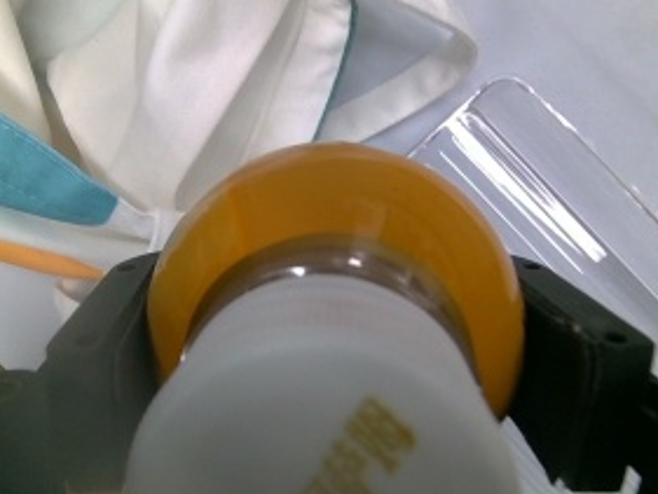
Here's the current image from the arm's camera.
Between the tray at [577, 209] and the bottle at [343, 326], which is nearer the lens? The bottle
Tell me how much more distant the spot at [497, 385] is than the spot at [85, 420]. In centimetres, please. 2.0cm
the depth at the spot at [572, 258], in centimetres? 29.6cm
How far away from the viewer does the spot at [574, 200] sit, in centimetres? 29.1cm
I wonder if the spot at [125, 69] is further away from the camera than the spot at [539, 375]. Yes
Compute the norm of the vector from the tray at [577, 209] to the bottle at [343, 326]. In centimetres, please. 27.3cm
